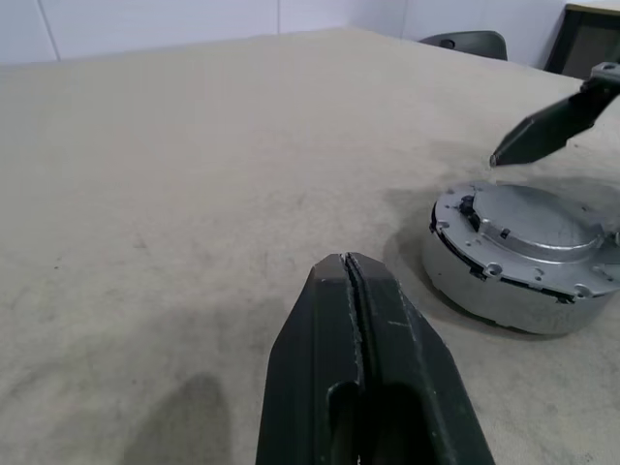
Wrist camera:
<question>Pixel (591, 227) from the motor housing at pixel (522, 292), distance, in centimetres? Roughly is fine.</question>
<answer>About 6 cm.</answer>
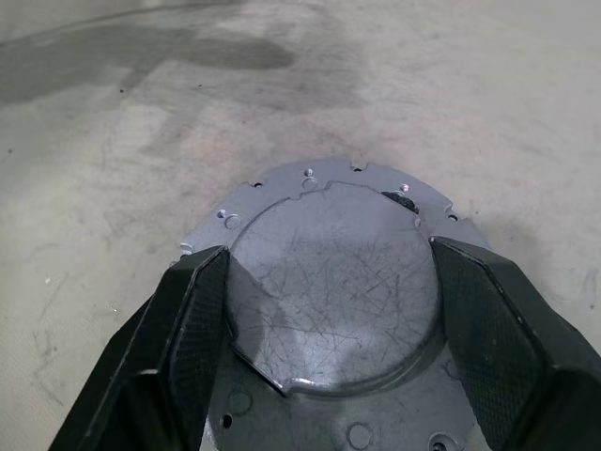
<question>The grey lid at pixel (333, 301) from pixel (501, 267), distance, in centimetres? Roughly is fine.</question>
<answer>About 4 cm.</answer>
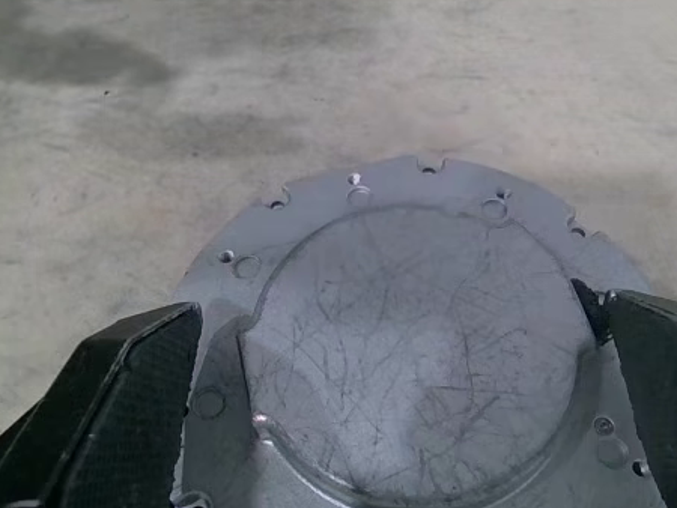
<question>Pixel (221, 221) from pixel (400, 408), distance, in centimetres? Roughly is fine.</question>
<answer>About 8 cm.</answer>
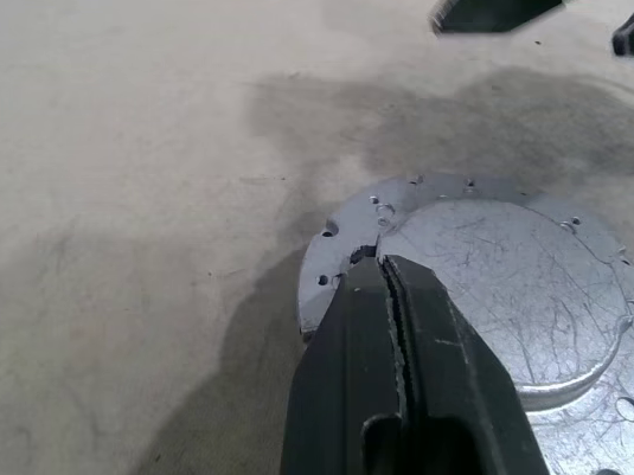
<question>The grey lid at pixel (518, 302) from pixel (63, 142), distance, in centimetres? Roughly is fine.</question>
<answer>About 19 cm.</answer>
